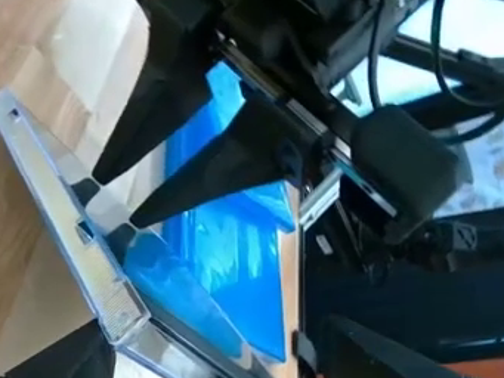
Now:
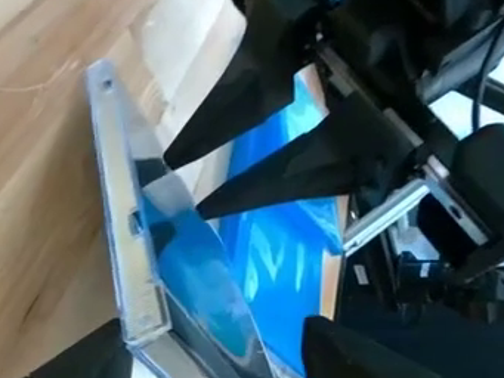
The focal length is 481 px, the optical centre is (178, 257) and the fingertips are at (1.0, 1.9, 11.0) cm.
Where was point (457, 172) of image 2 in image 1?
[355, 155]
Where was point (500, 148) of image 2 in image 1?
[391, 128]
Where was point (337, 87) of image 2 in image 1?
[246, 83]
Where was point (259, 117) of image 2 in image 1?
[181, 118]
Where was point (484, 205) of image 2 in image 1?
[382, 183]
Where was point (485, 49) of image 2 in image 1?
[369, 33]
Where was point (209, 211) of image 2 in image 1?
[144, 220]
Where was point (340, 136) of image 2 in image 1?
[249, 133]
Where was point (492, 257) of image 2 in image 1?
[407, 226]
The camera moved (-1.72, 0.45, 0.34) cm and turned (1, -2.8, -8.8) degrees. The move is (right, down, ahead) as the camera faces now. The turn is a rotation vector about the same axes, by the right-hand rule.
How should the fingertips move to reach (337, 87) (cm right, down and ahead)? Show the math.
In image 1: (246, 83)
Lens distortion: small
Without the rotation = (246, 83) rotated by (-1, 2.8, 8.8) degrees = (295, 105)
Parallax in x = 295 - 337 = -42 px
Pixels from centre = 295 - 178 = 117 px
Depth = (focal length * move right - pixels from centre * move ahead) / parallax = (481 * (-1.72) - 117 * 0.34) / (-42) = (-827.32 - 39.78) / (-42) = -867.1 / (-42) = 20.6 cm
Right of the camera = (x - centre x) * depth / focal length = (337 - 178) * 20.6 / 481 = 6.8 cm
Down from the camera = (y - centre y) * depth / focal length = (87 - 257) * 20.6 / 481 = -7.3 cm
Offset = (right, down, depth) - fingertips = (6.8, -7.3, 20.6) - (1.0, 1.9, 11.0) = (5.8, -9.2, 9.6) cm
Between the fingers? no
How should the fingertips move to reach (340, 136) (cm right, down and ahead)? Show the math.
In image 1: (249, 133)
Lens distortion: small
Without the rotation = (249, 133) rotated by (-1, 2.8, 8.8) degrees = (290, 155)
Parallax in x = 290 - 340 = -50 px
Pixels from centre = 290 - 178 = 112 px
Depth = (focal length * move right - pixels from centre * move ahead) / parallax = (481 * (-1.72) - 112 * 0.34) / (-50) = (-827.32 - 38.08) / (-50) = -865.4 / (-50) = 17.3 cm
Right of the camera = (x - centre x) * depth / focal length = (340 - 178) * 17.3 / 481 = 5.8 cm
Down from the camera = (y - centre y) * depth / focal length = (136 - 257) * 17.3 / 481 = -4.4 cm
Offset = (right, down, depth) - fingertips = (5.8, -4.4, 17.3) - (1.0, 1.9, 11.0) = (4.8, -6.3, 6.3) cm
Between the fingers? no
